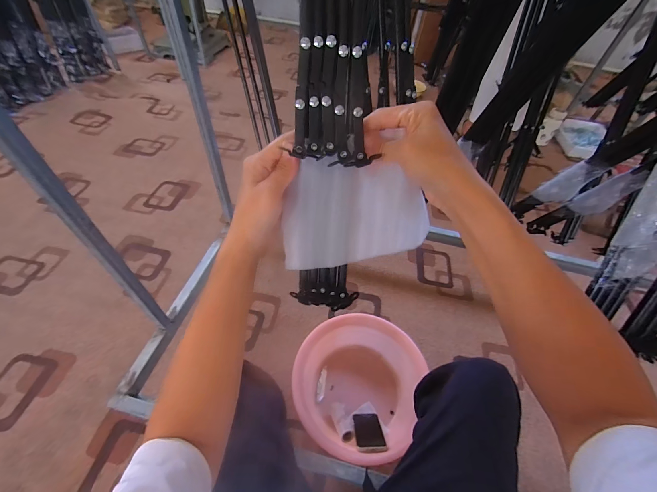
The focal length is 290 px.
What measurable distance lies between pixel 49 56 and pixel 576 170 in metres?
2.595

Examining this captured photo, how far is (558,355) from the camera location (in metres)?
0.220

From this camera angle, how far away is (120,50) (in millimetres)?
2047

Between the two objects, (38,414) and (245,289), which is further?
(38,414)

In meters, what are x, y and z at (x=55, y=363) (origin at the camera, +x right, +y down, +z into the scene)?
(-0.814, 0.352, 0.874)

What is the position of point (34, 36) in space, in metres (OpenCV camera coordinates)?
(-1.655, -1.179, 1.650)

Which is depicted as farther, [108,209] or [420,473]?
[108,209]

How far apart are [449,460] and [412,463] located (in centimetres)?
5.7

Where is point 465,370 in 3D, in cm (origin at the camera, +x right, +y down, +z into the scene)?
(21.5, 19.6, 46.1)

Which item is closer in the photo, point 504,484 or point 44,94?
point 504,484

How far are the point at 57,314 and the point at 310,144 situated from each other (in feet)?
4.006

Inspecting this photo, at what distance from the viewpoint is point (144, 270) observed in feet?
3.497

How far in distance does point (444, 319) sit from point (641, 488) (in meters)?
0.925

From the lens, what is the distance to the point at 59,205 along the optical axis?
43.7cm

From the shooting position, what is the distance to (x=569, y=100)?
70.84 inches

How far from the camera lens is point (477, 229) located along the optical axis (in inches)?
9.31

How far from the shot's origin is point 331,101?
0.822ft

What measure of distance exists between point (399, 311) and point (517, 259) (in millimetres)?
854

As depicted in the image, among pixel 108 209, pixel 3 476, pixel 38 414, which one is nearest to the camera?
pixel 3 476

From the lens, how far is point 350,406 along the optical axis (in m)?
0.849

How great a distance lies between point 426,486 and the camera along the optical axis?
420mm

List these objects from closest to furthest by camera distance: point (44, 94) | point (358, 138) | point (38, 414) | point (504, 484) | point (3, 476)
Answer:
point (358, 138) < point (504, 484) < point (3, 476) < point (38, 414) < point (44, 94)

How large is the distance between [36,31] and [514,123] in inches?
97.76
